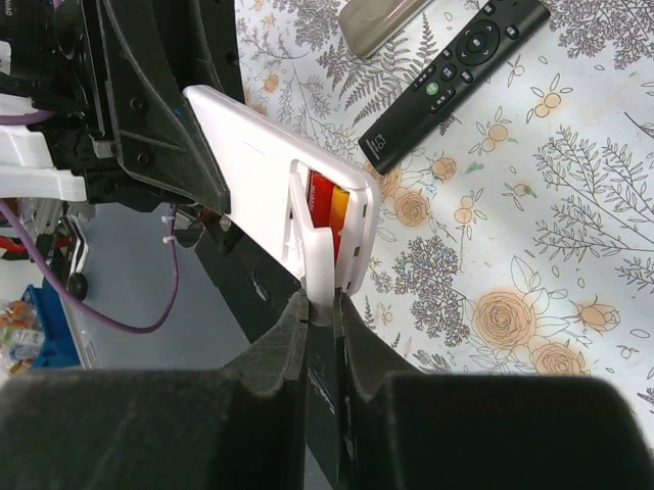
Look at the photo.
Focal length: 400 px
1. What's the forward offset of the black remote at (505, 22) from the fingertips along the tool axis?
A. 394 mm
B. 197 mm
B
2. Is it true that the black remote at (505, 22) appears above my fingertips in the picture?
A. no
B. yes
B
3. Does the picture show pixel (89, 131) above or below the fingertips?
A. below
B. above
B
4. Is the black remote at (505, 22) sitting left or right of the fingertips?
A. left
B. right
B
